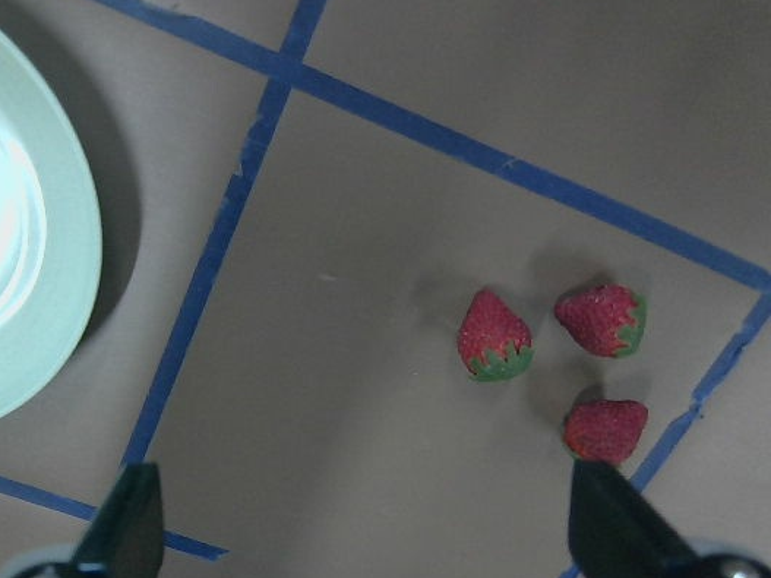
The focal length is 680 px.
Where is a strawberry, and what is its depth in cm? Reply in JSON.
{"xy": [496, 351], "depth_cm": 28.4}
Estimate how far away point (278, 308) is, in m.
0.31
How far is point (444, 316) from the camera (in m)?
0.31
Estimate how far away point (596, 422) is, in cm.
30.6
